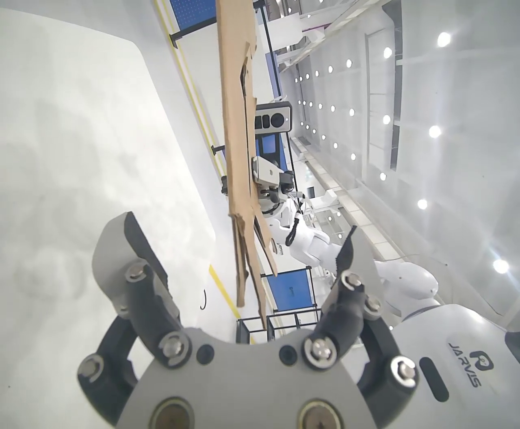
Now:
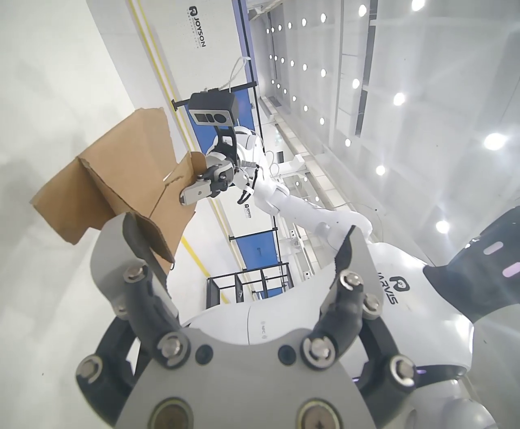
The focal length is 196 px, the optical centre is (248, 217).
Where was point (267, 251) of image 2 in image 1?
[301, 291]
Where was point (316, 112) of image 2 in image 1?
[346, 148]
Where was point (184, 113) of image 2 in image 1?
[222, 157]
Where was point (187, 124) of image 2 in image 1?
[223, 166]
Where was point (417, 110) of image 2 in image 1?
[457, 141]
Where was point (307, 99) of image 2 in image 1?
[337, 137]
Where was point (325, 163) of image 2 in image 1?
[359, 197]
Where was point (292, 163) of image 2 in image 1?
[324, 198]
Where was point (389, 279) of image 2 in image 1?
[469, 355]
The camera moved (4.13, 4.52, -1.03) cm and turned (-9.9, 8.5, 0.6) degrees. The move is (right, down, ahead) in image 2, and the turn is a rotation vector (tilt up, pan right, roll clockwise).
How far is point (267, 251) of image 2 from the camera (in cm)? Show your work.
In image 1: (301, 291)
Lens distortion: small
Without the rotation = (301, 291) rotated by (9.9, -8.5, -0.6) degrees = (270, 252)
Shift in x = 270 - 267 = 3 px, too small to triangulate
Depth ~ 460.8 cm
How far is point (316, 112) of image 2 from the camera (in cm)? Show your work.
In image 1: (346, 148)
Lens distortion: small
Without the rotation = (346, 148) rotated by (9.9, -8.5, -0.6) degrees = (317, 112)
Shift in x = 317 - 316 = 1 px, too small to triangulate
Depth ~ 564.2 cm
